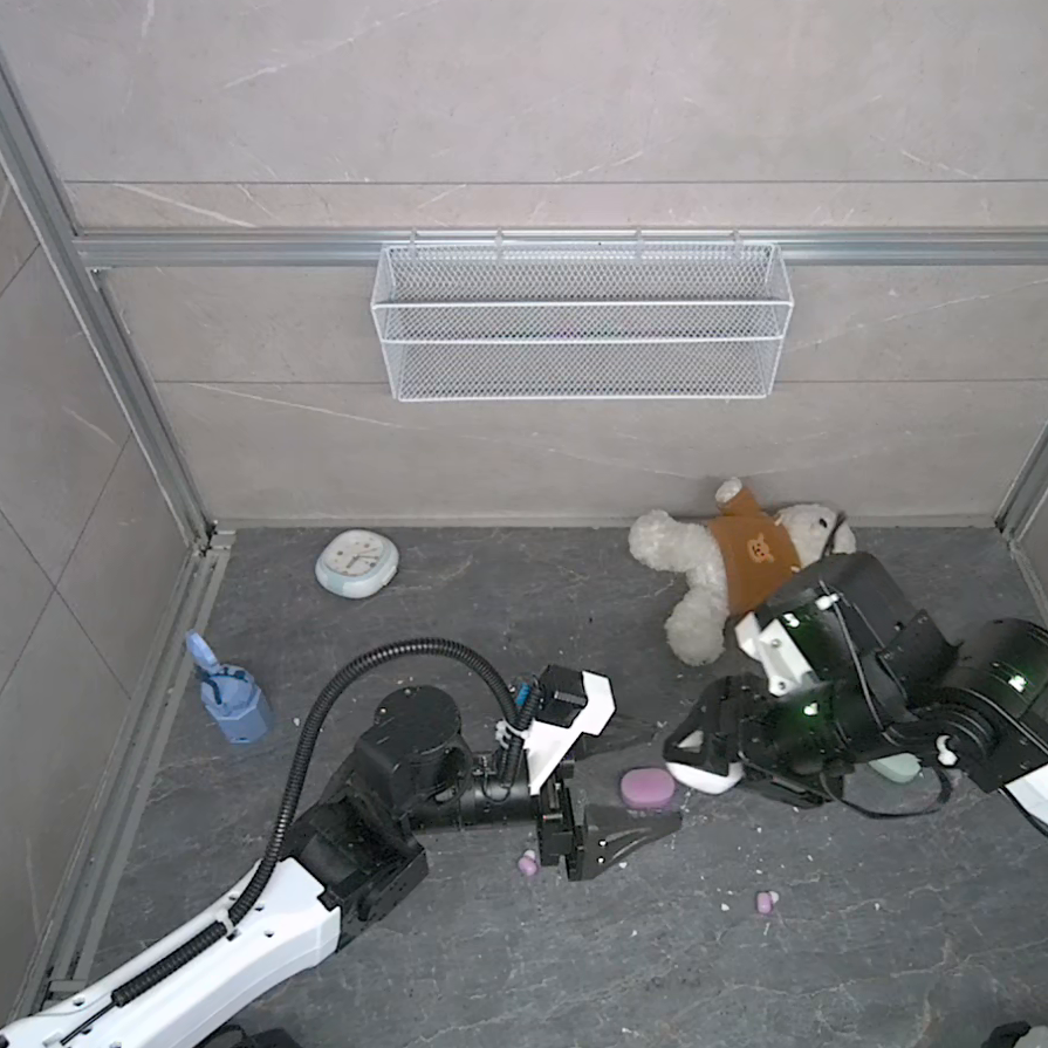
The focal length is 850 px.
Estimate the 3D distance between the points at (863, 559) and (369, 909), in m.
0.379
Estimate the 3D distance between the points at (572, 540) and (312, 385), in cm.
40.2
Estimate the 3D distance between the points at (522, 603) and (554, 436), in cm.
23.0
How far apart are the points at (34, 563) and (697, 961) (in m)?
0.799
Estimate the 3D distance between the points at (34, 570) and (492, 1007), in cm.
65.4
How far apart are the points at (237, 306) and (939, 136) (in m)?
0.790
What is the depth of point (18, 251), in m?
0.874
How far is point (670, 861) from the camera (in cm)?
91.9
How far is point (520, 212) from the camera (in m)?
0.921
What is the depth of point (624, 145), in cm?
86.6
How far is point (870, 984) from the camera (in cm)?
83.7
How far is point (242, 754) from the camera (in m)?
0.995
